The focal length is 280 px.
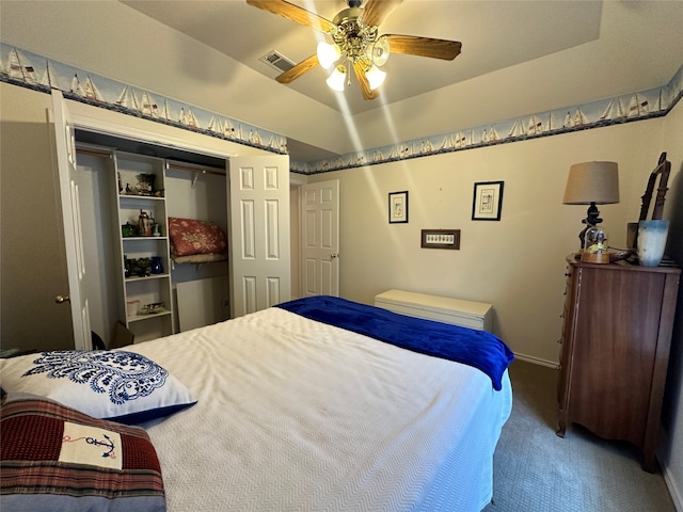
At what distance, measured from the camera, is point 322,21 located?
4.84ft

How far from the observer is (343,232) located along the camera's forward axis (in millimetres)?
4305

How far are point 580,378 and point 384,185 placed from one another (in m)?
2.85

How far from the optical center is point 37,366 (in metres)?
0.92

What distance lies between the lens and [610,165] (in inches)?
68.7

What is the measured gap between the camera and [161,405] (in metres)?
0.97

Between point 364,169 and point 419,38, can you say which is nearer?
point 419,38

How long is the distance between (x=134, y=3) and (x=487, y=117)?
119 inches

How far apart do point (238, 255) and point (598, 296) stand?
3090 mm

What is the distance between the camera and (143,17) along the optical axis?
6.00ft

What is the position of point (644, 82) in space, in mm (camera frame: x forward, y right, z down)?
(2182, 2380, -1364)

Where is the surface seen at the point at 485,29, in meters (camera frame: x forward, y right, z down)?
(1.91, 0.99, -1.56)

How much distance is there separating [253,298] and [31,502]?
2747 mm

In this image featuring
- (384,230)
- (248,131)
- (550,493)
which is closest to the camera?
(550,493)

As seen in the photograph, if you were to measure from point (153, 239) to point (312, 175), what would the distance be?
98.9 inches

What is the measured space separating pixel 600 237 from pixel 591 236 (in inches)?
1.8

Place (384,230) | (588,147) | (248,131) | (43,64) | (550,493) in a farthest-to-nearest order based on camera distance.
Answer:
(384,230), (248,131), (588,147), (43,64), (550,493)

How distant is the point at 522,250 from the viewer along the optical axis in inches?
113

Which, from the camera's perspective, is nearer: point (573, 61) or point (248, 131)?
point (573, 61)

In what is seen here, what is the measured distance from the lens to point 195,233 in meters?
3.26

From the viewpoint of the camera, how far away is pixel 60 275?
6.68 feet

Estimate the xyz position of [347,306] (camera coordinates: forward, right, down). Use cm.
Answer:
(231, 5, 42)
